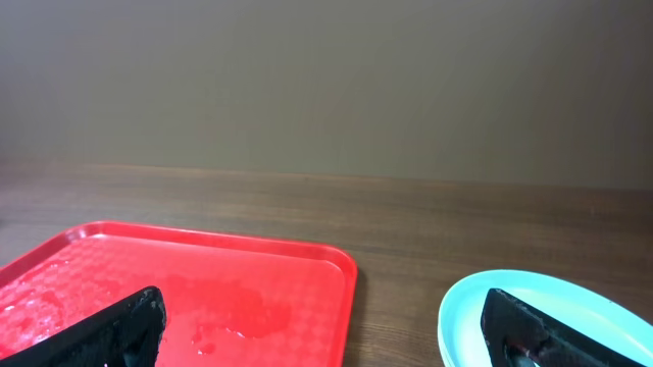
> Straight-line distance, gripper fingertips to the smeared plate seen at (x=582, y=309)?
~33.2 centimetres.
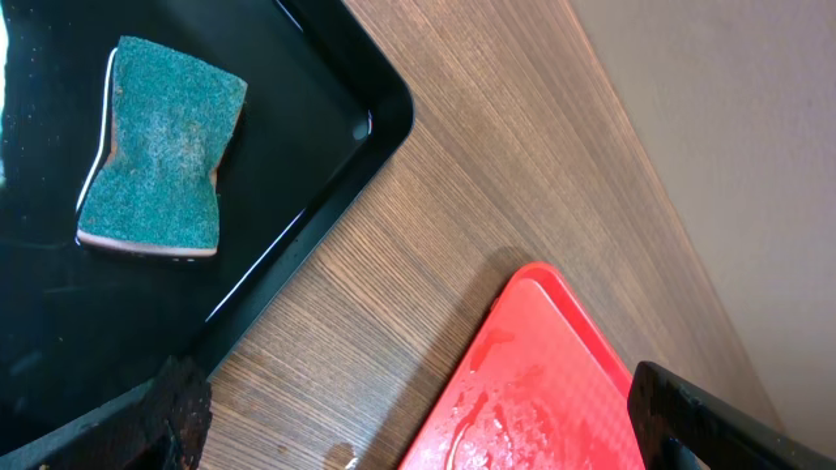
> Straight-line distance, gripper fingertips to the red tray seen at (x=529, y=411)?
~31.9 centimetres.
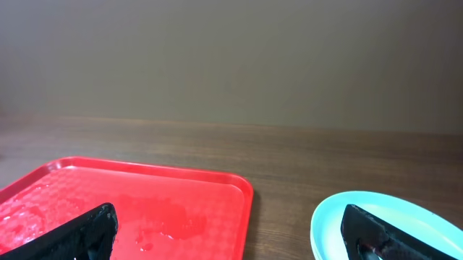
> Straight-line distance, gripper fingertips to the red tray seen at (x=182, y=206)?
~28.7 centimetres.
